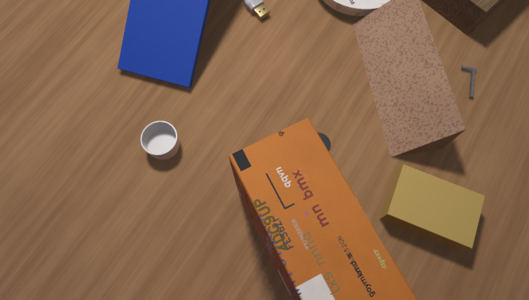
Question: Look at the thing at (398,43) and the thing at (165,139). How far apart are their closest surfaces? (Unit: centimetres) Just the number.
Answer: 18.9

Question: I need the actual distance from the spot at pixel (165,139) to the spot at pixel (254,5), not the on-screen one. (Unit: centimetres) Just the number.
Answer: 16.6

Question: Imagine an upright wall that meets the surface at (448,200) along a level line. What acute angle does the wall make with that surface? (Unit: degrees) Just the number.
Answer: 90

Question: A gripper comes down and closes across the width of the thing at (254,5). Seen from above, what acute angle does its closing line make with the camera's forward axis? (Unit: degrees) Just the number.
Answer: 52

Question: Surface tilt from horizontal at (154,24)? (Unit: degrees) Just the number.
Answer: 28

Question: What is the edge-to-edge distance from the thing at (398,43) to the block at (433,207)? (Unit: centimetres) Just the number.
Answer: 1.4

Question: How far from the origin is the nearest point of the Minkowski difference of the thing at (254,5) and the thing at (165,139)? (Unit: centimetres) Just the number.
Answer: 14.8

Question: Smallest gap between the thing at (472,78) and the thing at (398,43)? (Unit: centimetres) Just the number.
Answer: 4.1

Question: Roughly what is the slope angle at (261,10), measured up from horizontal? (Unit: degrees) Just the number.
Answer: 1

